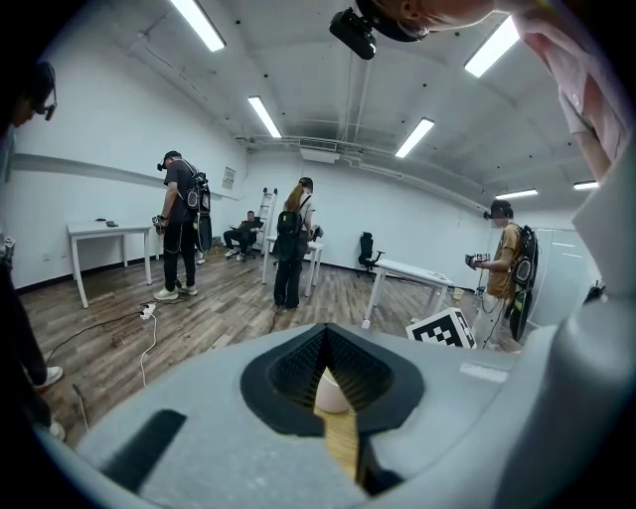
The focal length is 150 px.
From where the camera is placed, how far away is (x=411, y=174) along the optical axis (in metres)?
3.291

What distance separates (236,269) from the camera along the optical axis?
250.4cm

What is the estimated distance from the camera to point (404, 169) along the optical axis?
3.292 meters

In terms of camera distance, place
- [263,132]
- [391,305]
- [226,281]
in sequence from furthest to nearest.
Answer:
[263,132] → [391,305] → [226,281]

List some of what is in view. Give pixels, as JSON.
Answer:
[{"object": "cup", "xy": [331, 395]}]

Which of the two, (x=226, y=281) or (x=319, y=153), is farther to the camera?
(x=319, y=153)

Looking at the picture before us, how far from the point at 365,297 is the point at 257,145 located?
469.8cm

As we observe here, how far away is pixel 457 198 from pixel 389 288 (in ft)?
10.756

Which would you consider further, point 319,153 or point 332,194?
point 332,194

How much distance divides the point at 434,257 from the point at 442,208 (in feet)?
4.806

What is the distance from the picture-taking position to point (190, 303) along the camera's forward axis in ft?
4.120

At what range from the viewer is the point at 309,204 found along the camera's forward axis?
5.322ft

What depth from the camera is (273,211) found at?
3.917m

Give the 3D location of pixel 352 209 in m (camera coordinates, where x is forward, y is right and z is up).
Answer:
(3.793, 0.800, 1.157)

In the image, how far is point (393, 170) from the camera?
3.166m

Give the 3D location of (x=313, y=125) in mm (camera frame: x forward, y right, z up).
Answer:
(2863, -186, 2961)

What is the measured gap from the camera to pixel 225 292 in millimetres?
1691

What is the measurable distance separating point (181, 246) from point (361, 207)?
3.742 meters
